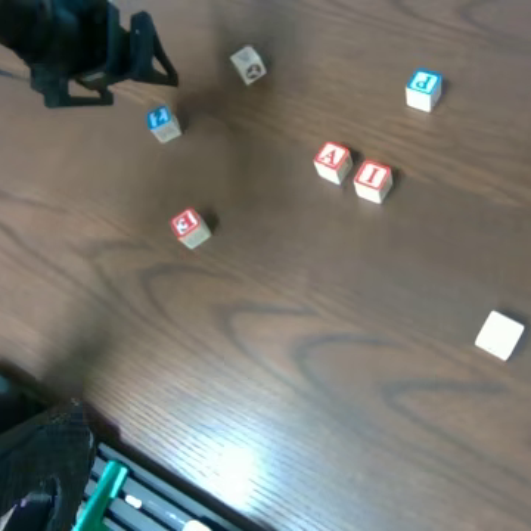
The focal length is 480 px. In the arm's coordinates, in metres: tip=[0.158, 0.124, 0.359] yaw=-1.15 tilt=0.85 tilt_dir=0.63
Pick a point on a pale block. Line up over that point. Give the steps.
Pale block: at (497, 339)
Spot straight below the gripper: (412, 457)
Offset right in the picture ~ 0.081 m
Offset up in the picture ~ 0.095 m
Picture right, in the arm's axes = (cos(yaw), sin(yaw)) = (cos(-1.15), sin(-1.15)) = (0.408, -0.913)
Picture up, in the arm's axes = (-sin(yaw), cos(yaw)) = (0.913, 0.408)
Move = offset right * picture right + offset up * picture up = 0.081 * (0.408, -0.913) + 0.095 * (0.913, 0.408) = (0.120, -0.035) m
Goal = tip + move = (0.158, 0.124) + (0.120, -0.035) = (0.278, 0.089) m
Distance to move = sqrt(0.120**2 + (-0.035)**2) = 0.125 m
Lined up before the move (within 0.02 m)? 0.125 >= 0.02, so no
